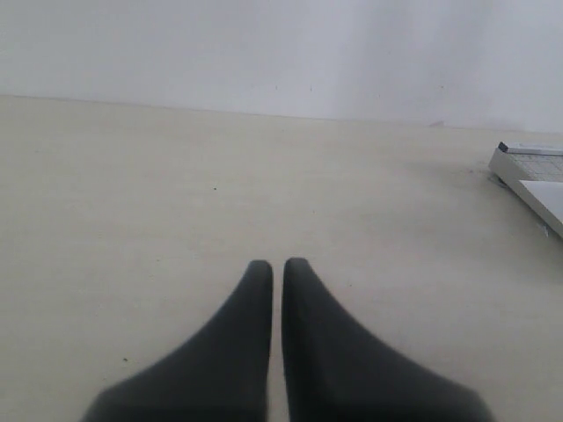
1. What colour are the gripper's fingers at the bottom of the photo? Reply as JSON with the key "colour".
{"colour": "black"}
2. In terms of distance from the camera, does pixel x=338, y=146 exceed pixel x=462, y=245?
Yes.
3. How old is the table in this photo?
The photo doesn't show how old the table is, so I can't tell.
4. If you stretched a string from pixel x=462, y=245 straight to the bare table located at x=133, y=192, how long would it be in cm?
34.8 centimetres.
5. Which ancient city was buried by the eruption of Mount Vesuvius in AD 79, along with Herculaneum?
Pompeii
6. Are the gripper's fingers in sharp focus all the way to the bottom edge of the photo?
No, they're blurry near the bottom.
7. how about pixel x=109, y=118, is it farther than 30 centimetres from the camera
Yes.
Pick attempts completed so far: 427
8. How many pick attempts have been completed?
427 pick attempts
9. How far into the scene is the bare table located at x=133, y=192, counting from the camera in cm?
46.2 centimetres.
